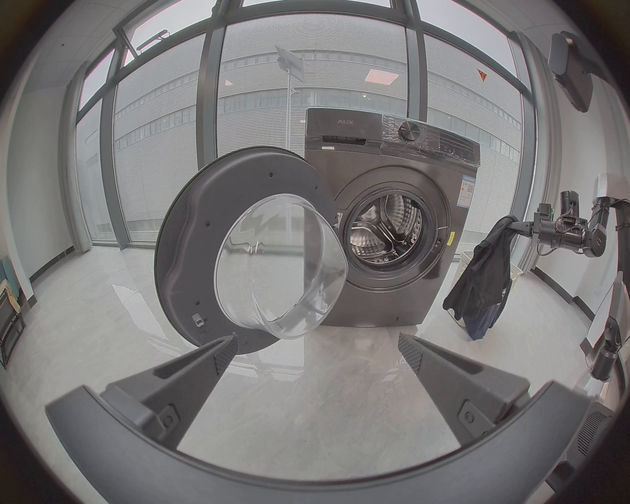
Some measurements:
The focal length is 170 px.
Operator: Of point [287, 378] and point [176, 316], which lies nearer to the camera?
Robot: point [176, 316]
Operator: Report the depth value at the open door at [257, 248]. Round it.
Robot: roughly 26 centimeters
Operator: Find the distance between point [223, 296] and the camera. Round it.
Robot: roughly 25 centimeters
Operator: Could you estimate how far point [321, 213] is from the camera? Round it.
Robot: roughly 41 centimeters
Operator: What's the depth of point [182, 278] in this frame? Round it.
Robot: roughly 20 centimeters
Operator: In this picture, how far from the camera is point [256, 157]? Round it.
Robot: roughly 23 centimeters
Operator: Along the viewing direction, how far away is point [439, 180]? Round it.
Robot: roughly 44 centimeters
